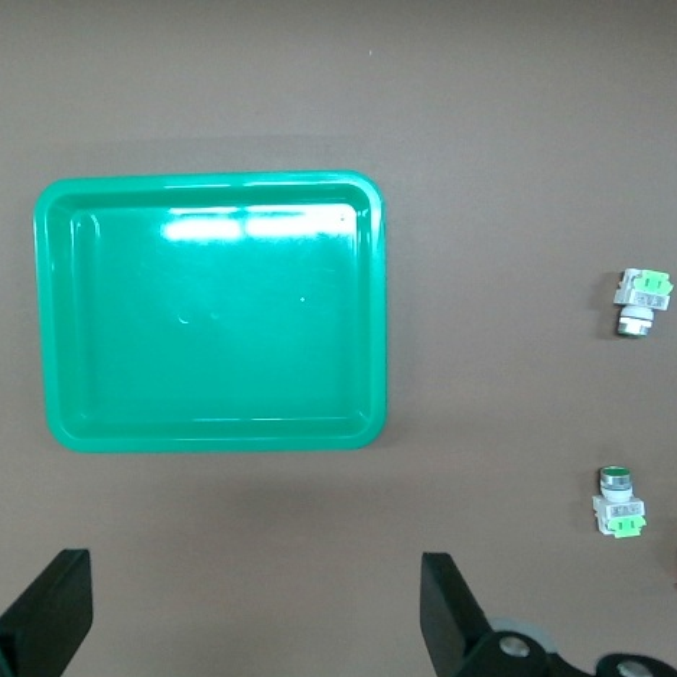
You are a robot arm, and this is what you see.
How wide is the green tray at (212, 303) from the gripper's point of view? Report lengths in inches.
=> around 13 inches
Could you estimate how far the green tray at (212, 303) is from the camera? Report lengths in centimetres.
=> around 56 centimetres
